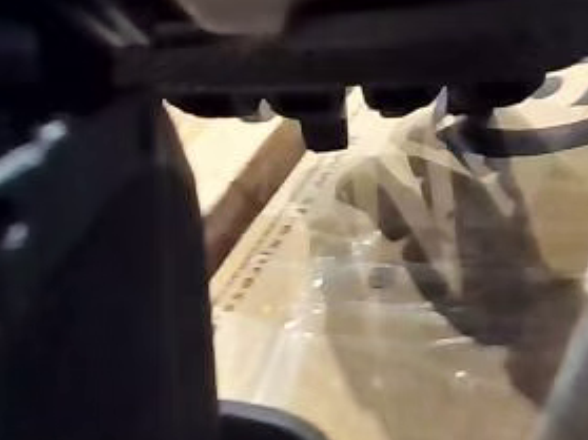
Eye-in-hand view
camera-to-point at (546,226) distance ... 6.5 inches.
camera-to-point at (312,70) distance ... 2.7 inches.
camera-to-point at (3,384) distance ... 1.8 inches.
